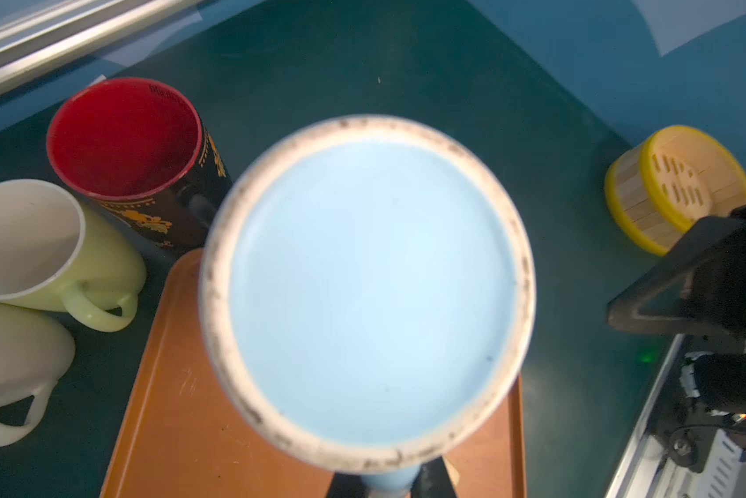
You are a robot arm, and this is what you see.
Q1. Can I get the width of the light blue mug in mm? No need to be exact.
A1. 59

Q2. Which is further into the scene, the handle located at (104, 322) or the light blue mug?
A2. handle

